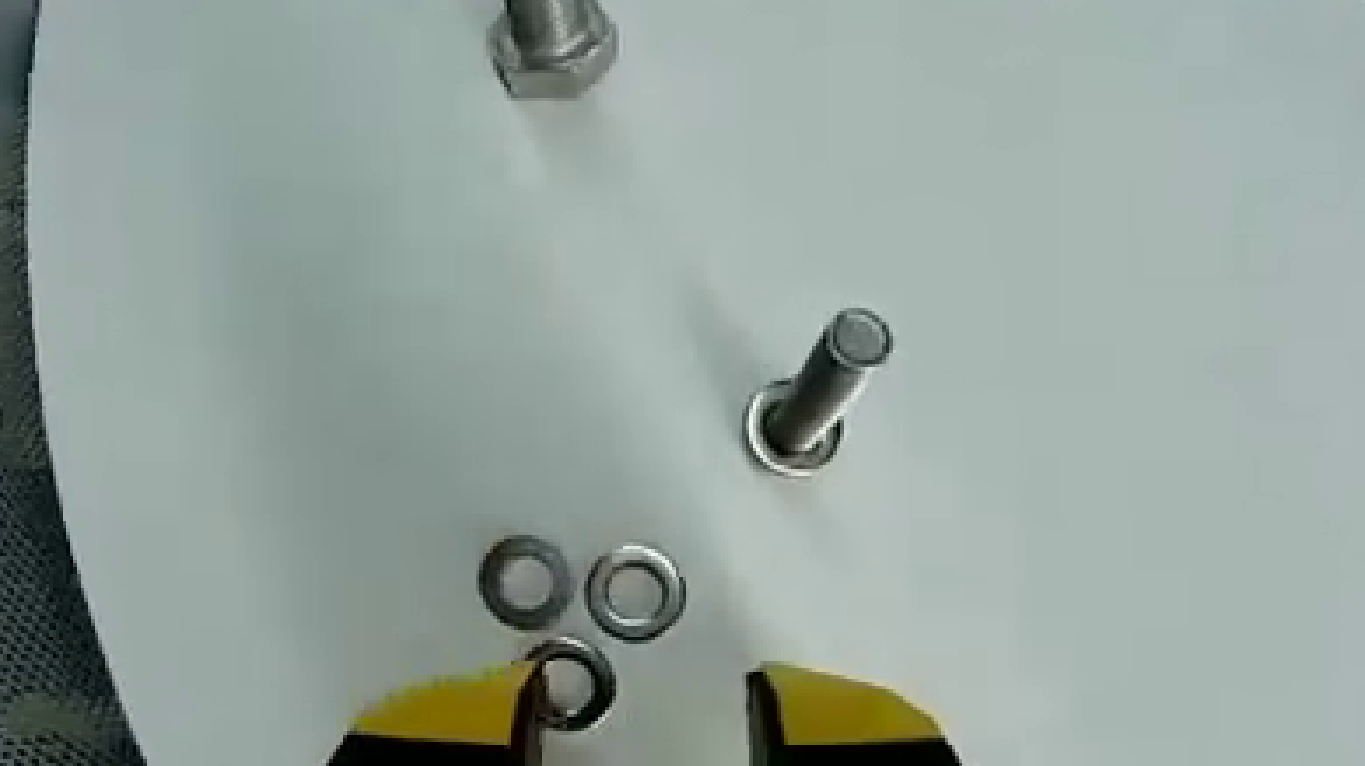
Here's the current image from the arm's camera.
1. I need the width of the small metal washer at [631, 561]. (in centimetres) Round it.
~2 centimetres
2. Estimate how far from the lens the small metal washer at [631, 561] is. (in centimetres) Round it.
~14 centimetres
